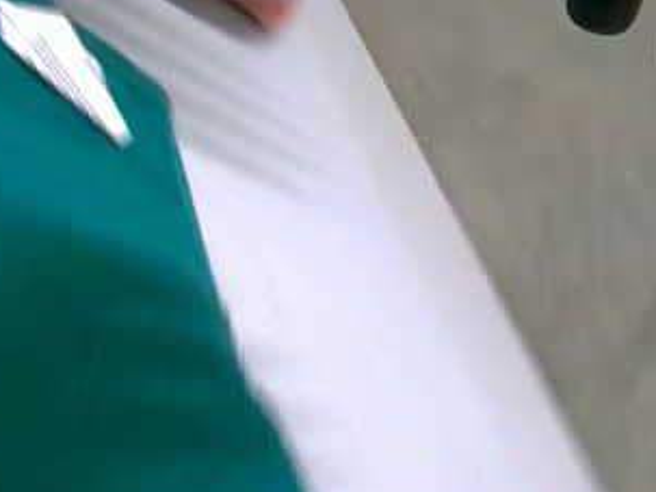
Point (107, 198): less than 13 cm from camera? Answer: no
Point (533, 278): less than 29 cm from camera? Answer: no
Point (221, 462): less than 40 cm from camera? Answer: yes
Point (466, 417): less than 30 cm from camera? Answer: no
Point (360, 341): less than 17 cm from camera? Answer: no
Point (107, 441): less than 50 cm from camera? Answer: yes
